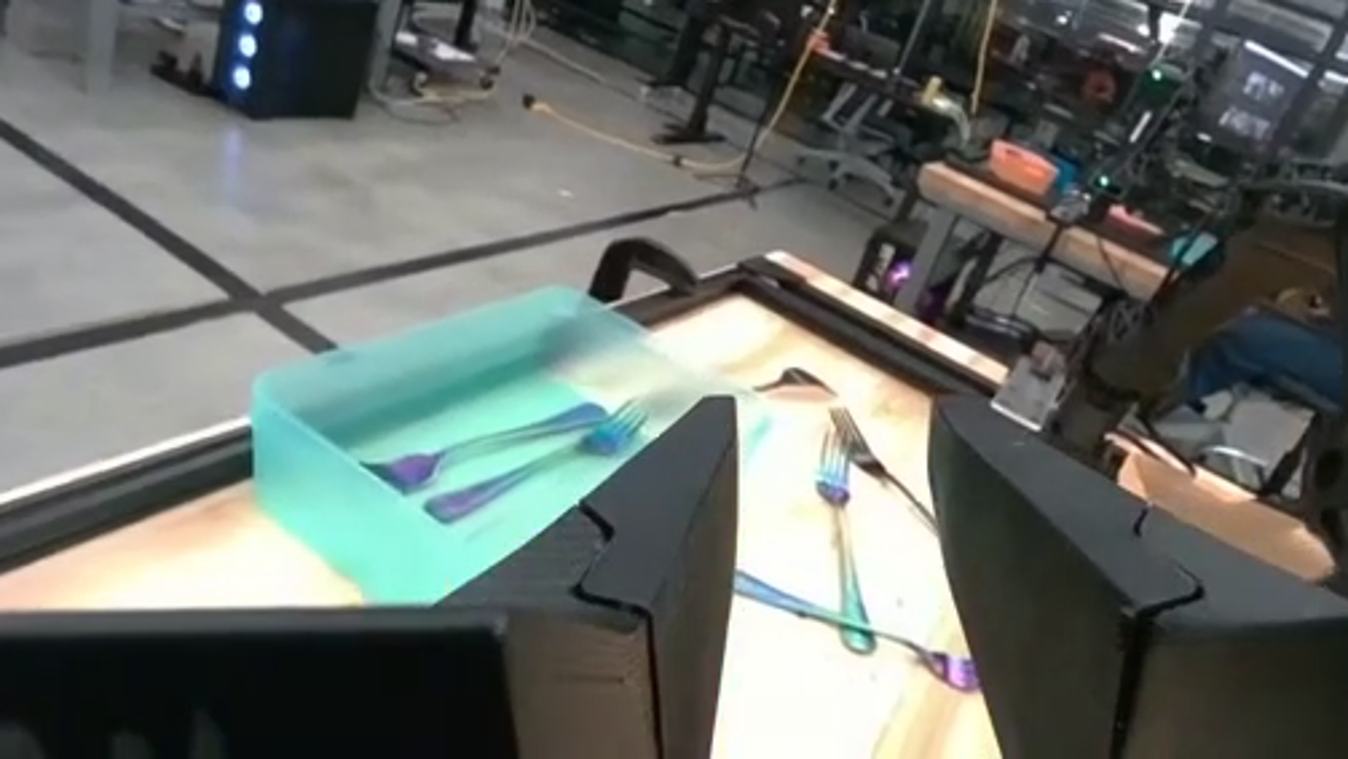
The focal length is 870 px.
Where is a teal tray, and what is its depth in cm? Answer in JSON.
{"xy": [540, 355], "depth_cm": 60.1}
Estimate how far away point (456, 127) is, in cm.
364.4
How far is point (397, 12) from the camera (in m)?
3.483
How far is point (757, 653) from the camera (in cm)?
43.9
